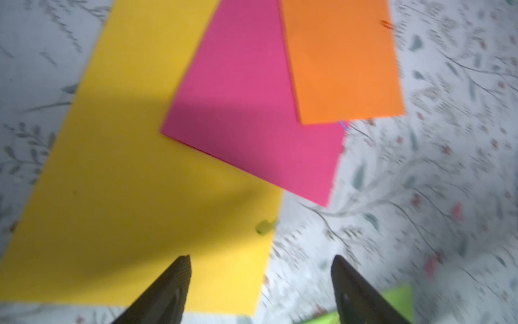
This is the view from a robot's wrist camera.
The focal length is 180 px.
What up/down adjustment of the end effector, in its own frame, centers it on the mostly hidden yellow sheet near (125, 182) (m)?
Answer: The gripper should go 0.025 meters up.
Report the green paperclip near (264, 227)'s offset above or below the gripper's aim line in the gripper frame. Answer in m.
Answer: It's 0.021 meters down in the gripper's frame.
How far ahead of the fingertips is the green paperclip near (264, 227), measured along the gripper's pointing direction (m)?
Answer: 0.045 meters in the pointing direction.
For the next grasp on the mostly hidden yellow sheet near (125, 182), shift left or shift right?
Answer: Left!
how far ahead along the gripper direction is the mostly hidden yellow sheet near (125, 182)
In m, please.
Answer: 0.035 meters in the pointing direction.
